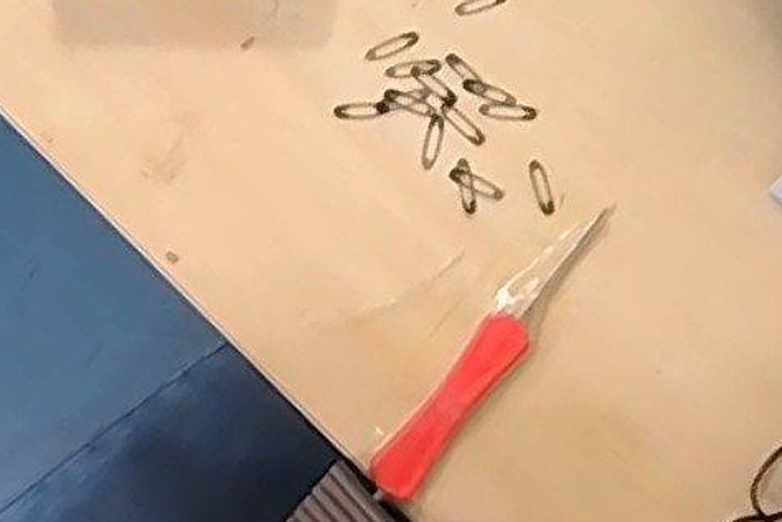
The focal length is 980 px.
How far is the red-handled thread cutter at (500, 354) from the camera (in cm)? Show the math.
Edges: (604, 209), (383, 495)
Real size parallel to the image plane ≈ 11.5 cm
Apparent size = √((604 - 383)² + (495 - 209)²) = 361 px
Distance from the camera = focal length · real size / apparent size = 980 · 11.5 / 361 = 31.2 cm
